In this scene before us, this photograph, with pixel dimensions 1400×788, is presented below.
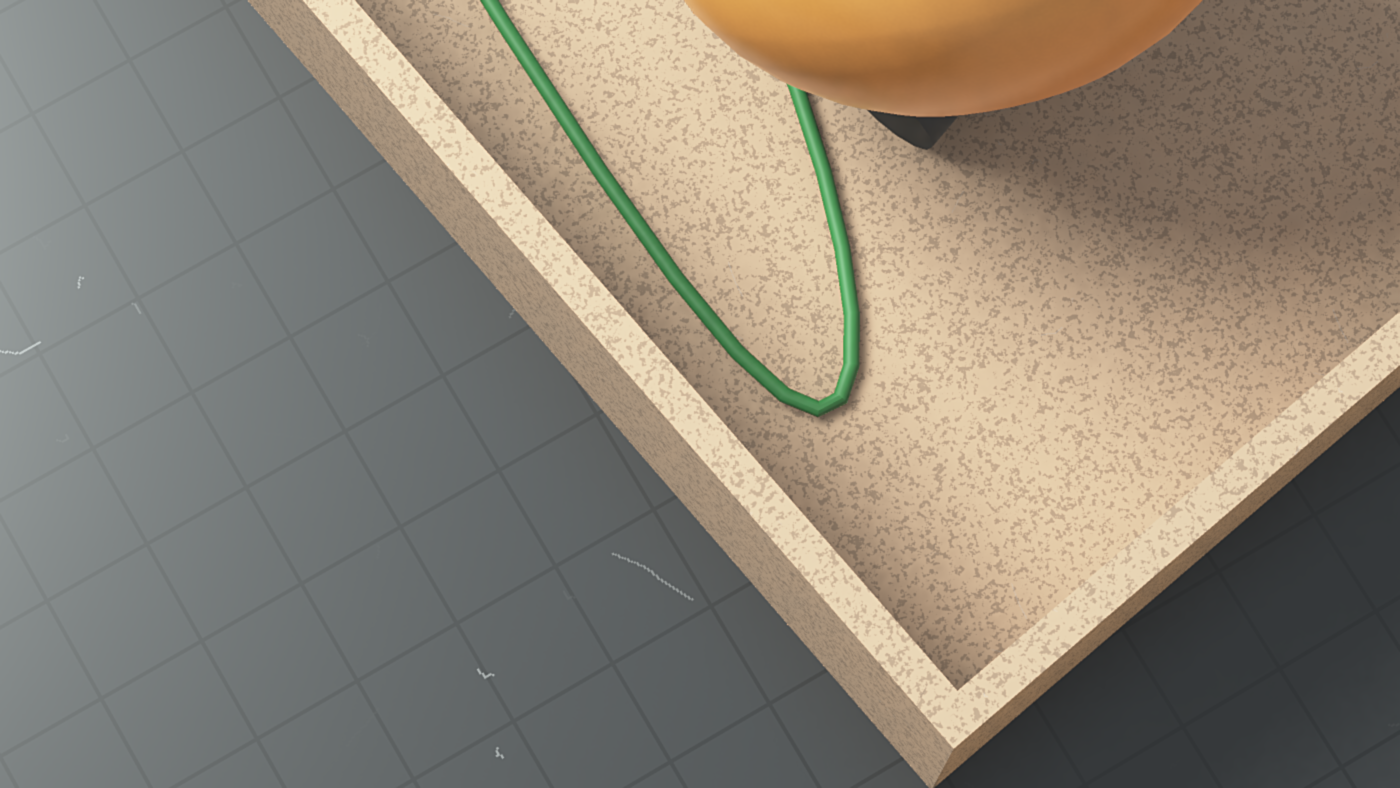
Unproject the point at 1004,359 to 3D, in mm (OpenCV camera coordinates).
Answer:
(70, -8, 836)

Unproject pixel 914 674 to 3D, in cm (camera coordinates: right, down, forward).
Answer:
(4.4, 5.8, 74.7)

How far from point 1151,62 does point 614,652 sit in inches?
7.37

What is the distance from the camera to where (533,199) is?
84.4 cm

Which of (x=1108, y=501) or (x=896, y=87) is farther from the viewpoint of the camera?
(x=1108, y=501)

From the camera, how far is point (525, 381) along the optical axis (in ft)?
2.748

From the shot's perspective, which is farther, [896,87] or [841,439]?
[841,439]

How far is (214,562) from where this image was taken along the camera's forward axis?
0.828m

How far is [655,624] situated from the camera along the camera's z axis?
0.825 meters

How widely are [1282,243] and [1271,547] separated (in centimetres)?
7.1

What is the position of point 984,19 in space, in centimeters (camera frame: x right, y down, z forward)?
(5.6, -7.4, 72.1)

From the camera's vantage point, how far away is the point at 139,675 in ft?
2.699

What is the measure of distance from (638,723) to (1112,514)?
0.387 feet

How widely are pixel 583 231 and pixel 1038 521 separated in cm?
12.5

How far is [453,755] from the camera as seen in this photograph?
0.819m

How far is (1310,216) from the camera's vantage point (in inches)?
33.19

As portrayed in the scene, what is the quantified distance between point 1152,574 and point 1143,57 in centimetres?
15.4

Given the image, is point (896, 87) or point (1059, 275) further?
point (1059, 275)

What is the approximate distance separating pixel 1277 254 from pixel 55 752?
0.990ft

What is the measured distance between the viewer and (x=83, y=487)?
0.832 meters

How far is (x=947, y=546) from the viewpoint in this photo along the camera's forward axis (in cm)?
82.6
